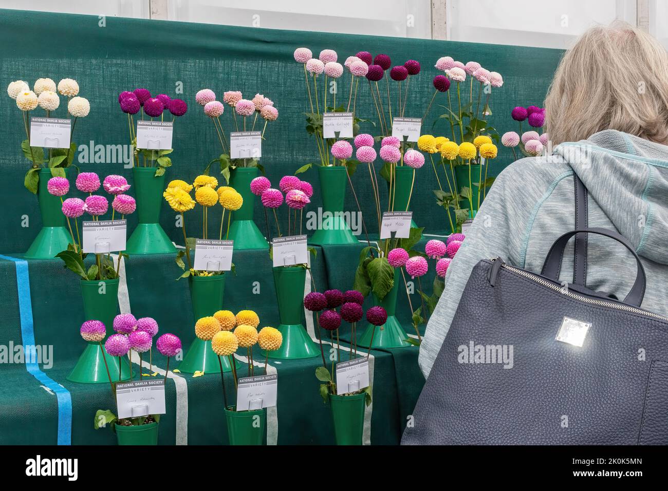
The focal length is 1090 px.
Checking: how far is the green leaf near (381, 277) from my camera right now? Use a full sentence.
The depth of the green leaf near (381, 277) is 110.7 in.
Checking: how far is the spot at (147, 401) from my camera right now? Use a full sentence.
The depth of the spot at (147, 401) is 92.8 in.
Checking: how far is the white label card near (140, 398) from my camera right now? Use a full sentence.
The depth of the white label card near (140, 398) is 92.6 in.
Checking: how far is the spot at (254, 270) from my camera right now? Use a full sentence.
The depth of the spot at (254, 270) is 118.2 in.
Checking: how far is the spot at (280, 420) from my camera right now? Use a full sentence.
The depth of the spot at (280, 420) is 106.6 in.
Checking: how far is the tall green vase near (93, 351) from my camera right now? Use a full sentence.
The depth of the tall green vase near (93, 351) is 101.7 in.
